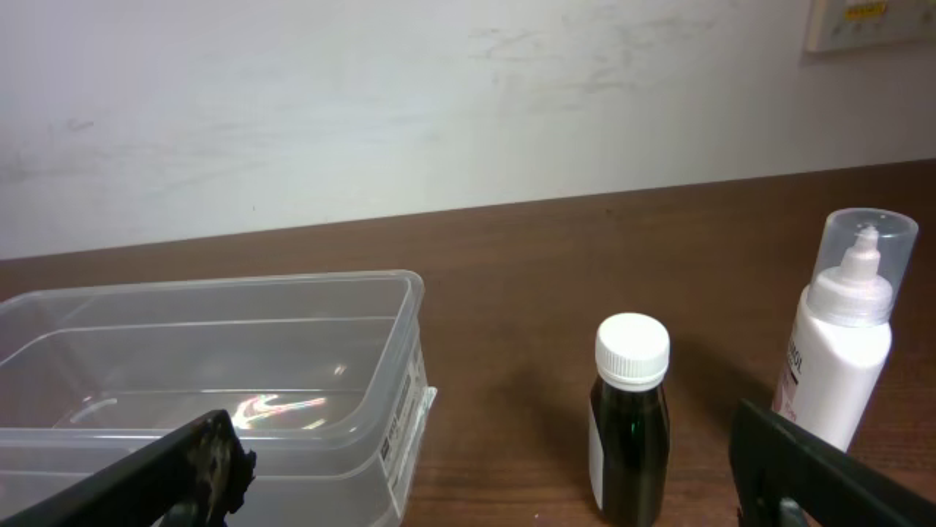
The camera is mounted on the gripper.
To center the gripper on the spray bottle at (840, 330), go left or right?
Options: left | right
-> right
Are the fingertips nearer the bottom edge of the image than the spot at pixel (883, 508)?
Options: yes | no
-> no
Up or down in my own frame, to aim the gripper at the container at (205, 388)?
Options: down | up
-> down
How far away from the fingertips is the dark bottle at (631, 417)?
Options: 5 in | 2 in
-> 5 in
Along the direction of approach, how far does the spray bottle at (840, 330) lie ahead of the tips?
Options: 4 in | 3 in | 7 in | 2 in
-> 4 in
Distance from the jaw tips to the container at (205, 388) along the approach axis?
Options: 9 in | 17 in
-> 9 in
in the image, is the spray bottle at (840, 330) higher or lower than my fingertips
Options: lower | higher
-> higher
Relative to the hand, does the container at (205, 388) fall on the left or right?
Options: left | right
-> left
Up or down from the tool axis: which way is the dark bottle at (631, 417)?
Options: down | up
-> down
